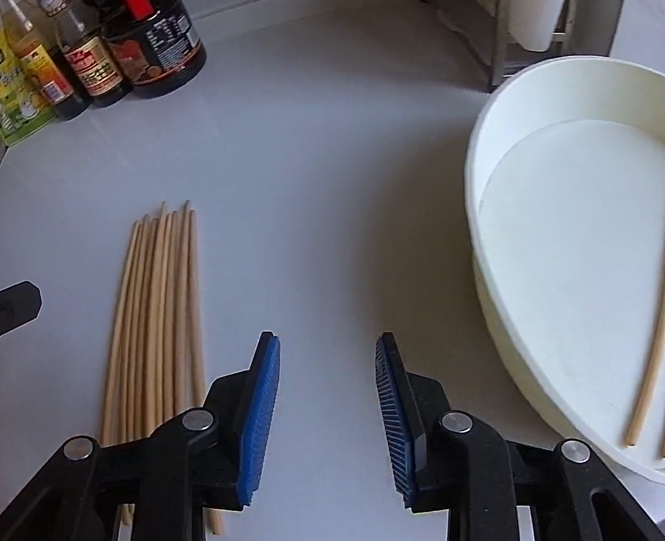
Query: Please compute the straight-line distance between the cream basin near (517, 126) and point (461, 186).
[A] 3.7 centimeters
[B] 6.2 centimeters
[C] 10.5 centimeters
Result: [B]
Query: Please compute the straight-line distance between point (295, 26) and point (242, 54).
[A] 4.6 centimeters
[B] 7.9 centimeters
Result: [B]
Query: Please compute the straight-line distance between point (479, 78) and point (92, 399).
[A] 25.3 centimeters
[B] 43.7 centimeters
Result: [B]
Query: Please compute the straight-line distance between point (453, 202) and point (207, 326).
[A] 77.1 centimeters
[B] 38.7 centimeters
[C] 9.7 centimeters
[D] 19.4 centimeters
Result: [D]
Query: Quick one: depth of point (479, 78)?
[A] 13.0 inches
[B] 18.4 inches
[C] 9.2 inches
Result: [A]
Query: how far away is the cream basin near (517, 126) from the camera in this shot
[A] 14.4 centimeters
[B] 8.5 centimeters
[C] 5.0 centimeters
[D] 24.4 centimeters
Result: [D]
